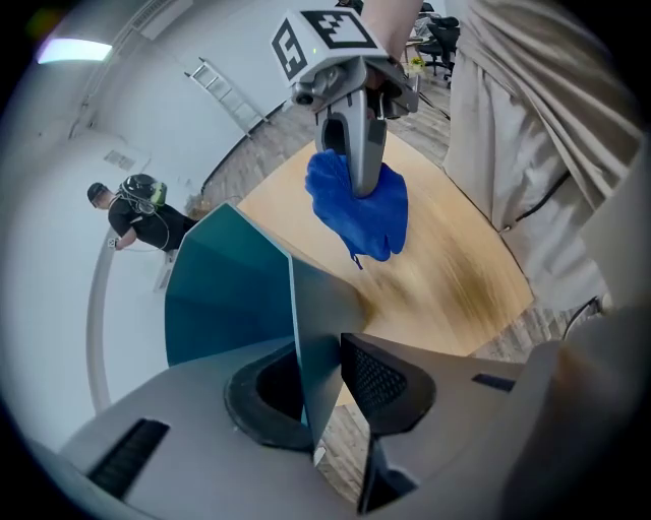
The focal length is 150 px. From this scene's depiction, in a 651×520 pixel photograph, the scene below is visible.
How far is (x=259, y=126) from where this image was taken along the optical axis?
2657 mm

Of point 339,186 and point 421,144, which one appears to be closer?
point 339,186

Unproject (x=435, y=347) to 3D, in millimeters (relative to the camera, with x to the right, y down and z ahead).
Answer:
(227, 183, 254)

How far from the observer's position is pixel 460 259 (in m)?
0.27

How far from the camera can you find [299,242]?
0.44 metres

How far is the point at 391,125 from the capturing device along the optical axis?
51.06 inches

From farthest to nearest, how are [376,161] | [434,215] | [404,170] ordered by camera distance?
[404,170] → [434,215] → [376,161]

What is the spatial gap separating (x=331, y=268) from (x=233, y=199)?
8.437ft

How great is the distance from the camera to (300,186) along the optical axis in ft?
1.62

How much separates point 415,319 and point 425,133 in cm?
183.6

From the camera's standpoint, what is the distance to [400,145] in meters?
0.39

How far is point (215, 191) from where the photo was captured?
2642 millimetres

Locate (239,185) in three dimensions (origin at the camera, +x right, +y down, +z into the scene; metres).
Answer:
(-1.461, -1.262, 2.224)

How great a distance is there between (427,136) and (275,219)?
1723mm

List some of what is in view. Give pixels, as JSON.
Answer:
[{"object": "bin wall", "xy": [223, 295]}]

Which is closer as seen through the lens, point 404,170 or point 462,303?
point 462,303

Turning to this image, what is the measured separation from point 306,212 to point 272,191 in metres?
0.22

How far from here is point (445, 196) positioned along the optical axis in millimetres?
310
